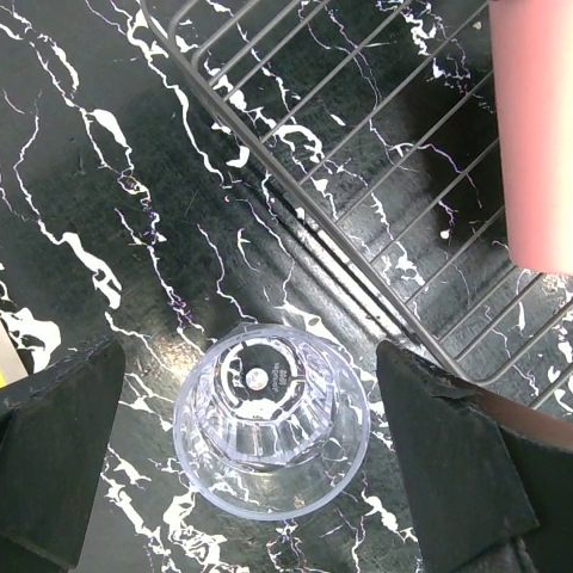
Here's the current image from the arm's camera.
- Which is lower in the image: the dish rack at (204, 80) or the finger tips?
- The finger tips.
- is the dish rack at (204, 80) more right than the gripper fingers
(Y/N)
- N
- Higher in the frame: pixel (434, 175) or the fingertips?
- Pixel (434, 175).
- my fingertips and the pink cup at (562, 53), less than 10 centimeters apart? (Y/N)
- N
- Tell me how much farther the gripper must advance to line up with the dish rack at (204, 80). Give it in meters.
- About 0.182 meters.
